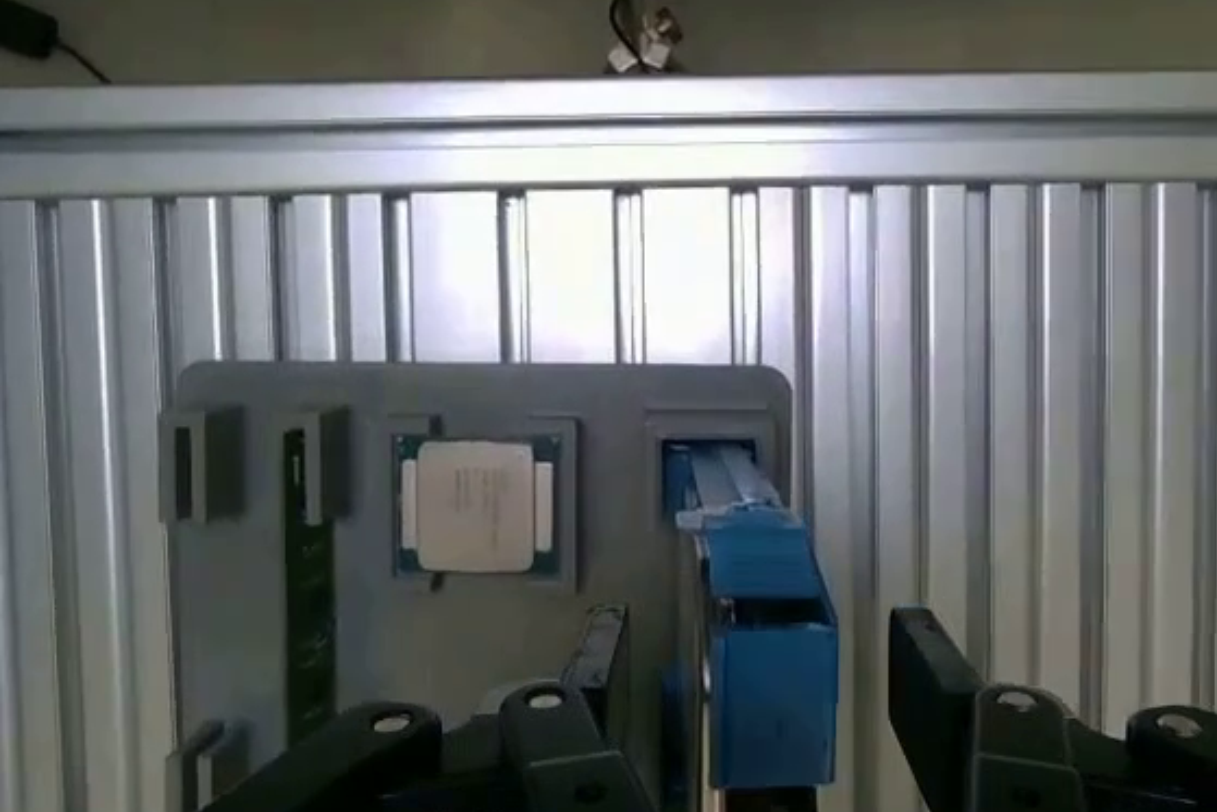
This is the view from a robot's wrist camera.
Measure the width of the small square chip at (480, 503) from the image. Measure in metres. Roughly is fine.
0.05 metres.

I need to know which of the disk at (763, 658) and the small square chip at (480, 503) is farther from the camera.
The small square chip.

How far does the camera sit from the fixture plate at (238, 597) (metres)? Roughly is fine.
0.29 metres.

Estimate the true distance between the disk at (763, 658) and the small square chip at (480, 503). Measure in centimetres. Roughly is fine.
16 centimetres.

